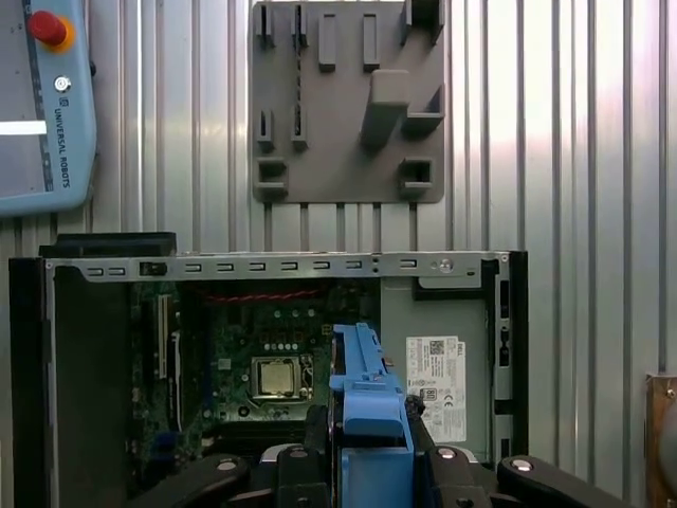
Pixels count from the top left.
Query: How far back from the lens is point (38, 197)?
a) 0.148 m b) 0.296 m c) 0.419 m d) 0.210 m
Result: c
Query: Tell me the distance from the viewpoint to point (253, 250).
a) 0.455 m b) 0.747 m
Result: a
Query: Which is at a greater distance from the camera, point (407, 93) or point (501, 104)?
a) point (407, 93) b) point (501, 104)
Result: b
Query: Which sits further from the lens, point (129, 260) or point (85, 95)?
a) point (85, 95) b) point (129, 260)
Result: a
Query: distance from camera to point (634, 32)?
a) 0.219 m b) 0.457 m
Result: b
